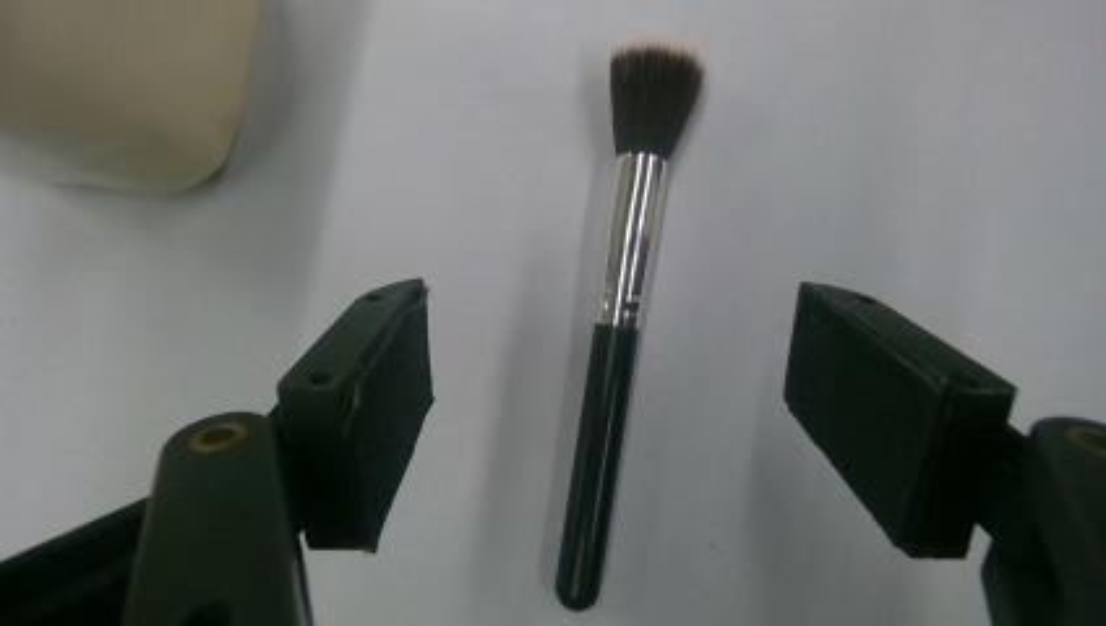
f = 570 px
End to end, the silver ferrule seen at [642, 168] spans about 2 inches.
